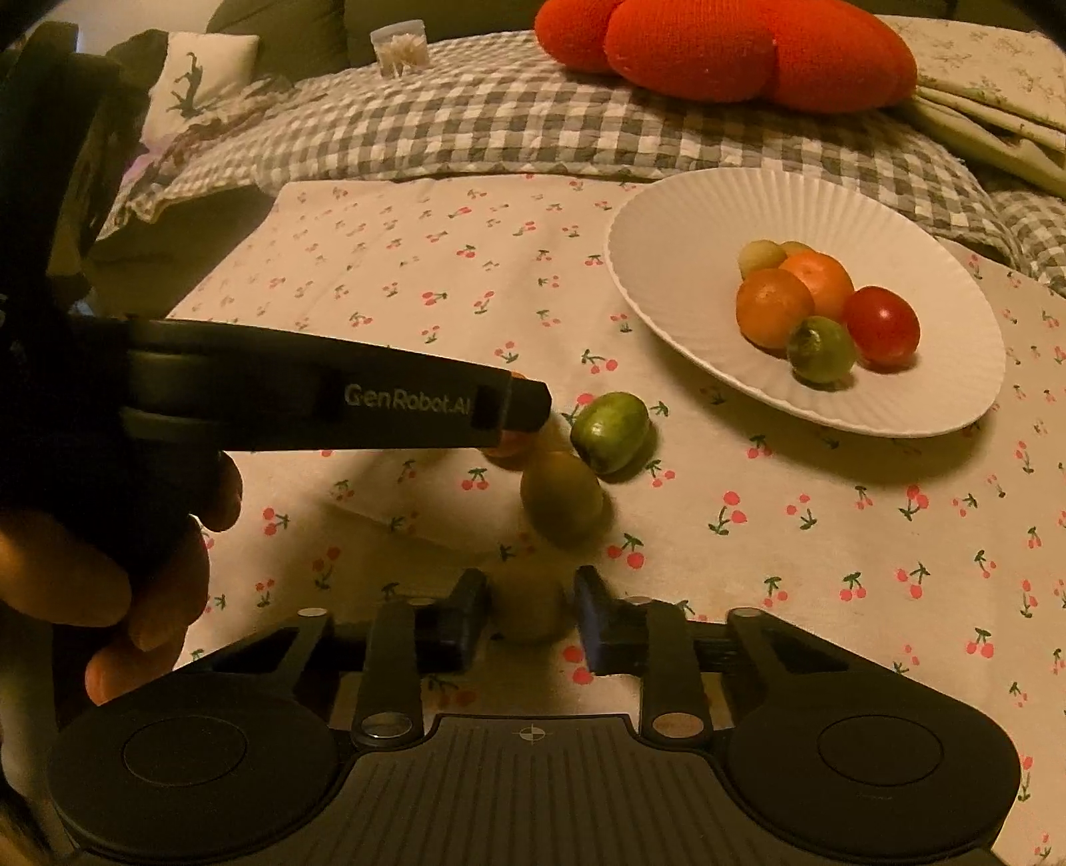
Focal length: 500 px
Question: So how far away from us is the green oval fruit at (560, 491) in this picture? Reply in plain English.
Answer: In camera coordinates, the green oval fruit at (560, 491) has a depth of 16.8 cm.

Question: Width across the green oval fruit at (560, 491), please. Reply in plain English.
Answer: To fit around the green oval fruit at (560, 491), the fingers should spread 2.8 cm.

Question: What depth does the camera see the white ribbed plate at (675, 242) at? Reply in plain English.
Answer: In camera coordinates, the white ribbed plate at (675, 242) has a depth of 23.7 cm.

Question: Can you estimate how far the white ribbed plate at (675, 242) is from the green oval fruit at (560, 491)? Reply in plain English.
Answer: The segment joining the green oval fruit at (560, 491) and the white ribbed plate at (675, 242) has a length of 15.8 cm.

